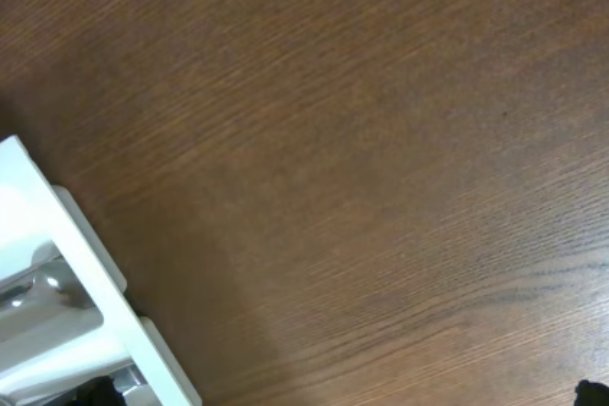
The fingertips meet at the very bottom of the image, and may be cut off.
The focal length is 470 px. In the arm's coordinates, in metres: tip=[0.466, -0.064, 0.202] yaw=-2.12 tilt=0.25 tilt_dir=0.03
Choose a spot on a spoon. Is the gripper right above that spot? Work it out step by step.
Spoon: pixel (49, 285)
Spot straight below the gripper: (392, 213)
Error right in the picture ≈ -0.251 m
Error up in the picture ≈ -0.061 m
Picture right, in the arm's axes = (cos(yaw), sin(yaw)) = (cos(-2.12), sin(-2.12)) = (-0.522, -0.853)
Picture up, in the arm's axes = (-sin(yaw), cos(yaw)) = (0.853, -0.522)
Move = error right × picture right + error up × picture up = -0.251 × (-0.522, -0.853) + (-0.061) × (0.853, -0.522) = (0.079, 0.246) m
Target = tip + move = (0.466, -0.064) + (0.079, 0.246) = (0.545, 0.182) m
Distance to move = √(0.079² + 0.246²) = 0.258 m
Lined up (within 0.02 m)? 0.258 ≥ 0.02, so no
